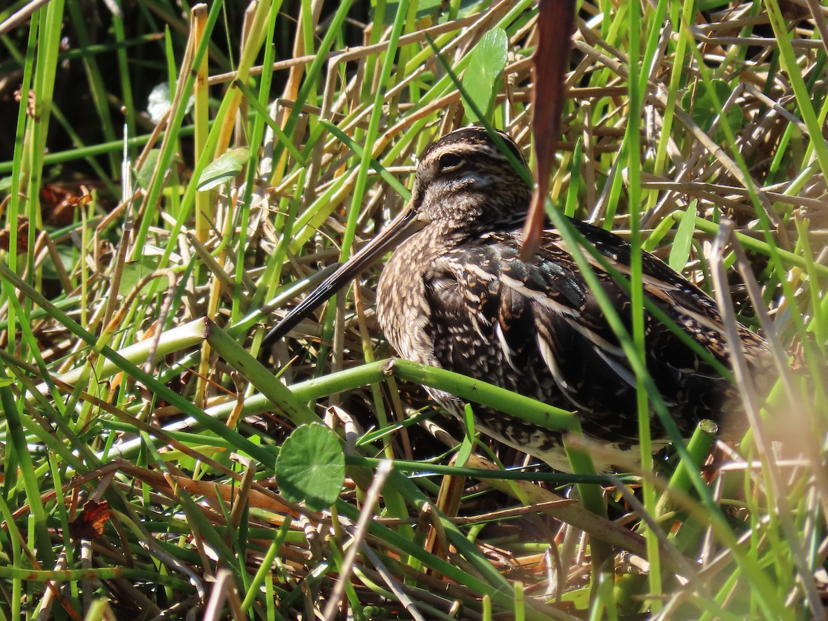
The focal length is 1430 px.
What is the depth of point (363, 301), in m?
0.594
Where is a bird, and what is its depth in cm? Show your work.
Position in the image: (530, 309)
Edge pixels: (390, 226), (725, 412)
Size in pixels = sqrt((725 - 390)**2 + (412 - 226)**2) = 383 px
True size ~ 13.7 cm
Depth = focal length * true size / size in pixels = 1430 * 13.7 / 383 = 51.2 cm
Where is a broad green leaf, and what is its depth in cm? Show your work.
Position in the image: (484, 71)
Edge pixels: (471, 120), (497, 28)
Size in pixels = sqrt((497 - 471)**2 + (120 - 28)**2) = 96 px
True size ~ 3.5 cm
Depth = focal length * true size / size in pixels = 1430 * 3.5 / 96 = 52.1 cm
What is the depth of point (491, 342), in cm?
51.1
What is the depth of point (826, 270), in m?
0.479
